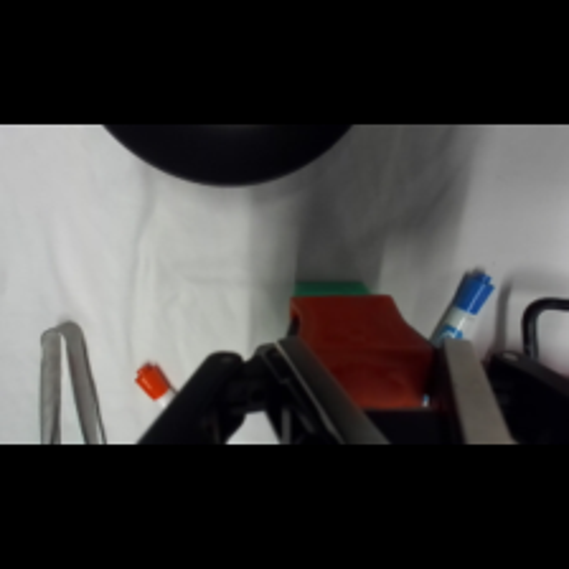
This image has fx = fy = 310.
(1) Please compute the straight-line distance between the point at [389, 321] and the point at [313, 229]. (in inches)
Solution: about 4.6 in
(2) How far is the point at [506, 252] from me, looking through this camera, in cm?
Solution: about 23.2 cm
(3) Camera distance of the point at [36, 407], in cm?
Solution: about 29.2 cm
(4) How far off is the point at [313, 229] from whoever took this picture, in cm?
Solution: about 23.5 cm
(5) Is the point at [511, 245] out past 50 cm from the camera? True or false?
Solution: false
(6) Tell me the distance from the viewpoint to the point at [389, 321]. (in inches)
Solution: about 5.4 in
